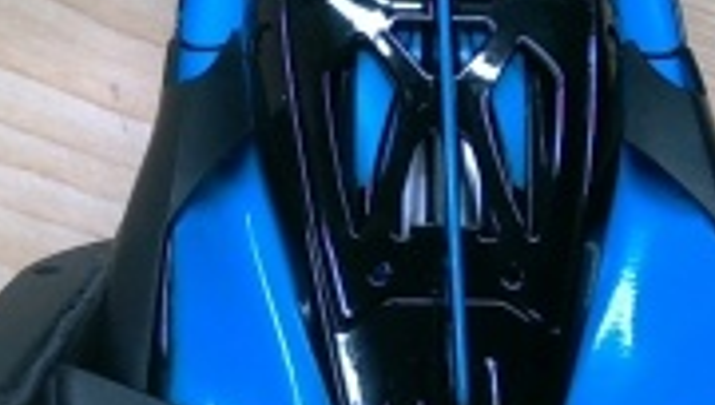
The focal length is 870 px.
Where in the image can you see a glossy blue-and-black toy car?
(x=446, y=133)
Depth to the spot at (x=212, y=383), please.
approximately 2.8 inches
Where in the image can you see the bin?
no bin in view
